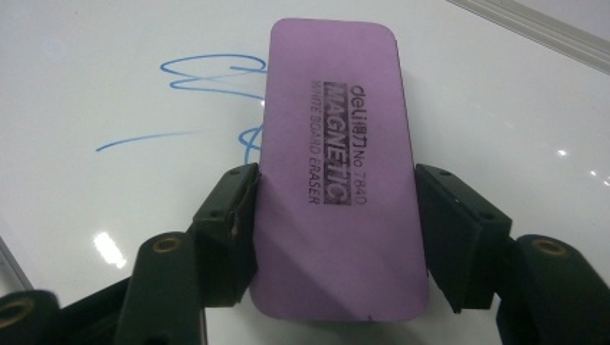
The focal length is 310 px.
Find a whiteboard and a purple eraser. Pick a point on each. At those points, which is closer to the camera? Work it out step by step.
Whiteboard: pixel (133, 115), depth ≈ 15.4 cm
Purple eraser: pixel (337, 232), depth ≈ 8.6 cm
Depths: 8.6 < 15.4
Closer: purple eraser
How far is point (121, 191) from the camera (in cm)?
13.7
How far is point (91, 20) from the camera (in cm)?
18.6
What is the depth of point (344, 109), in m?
0.10
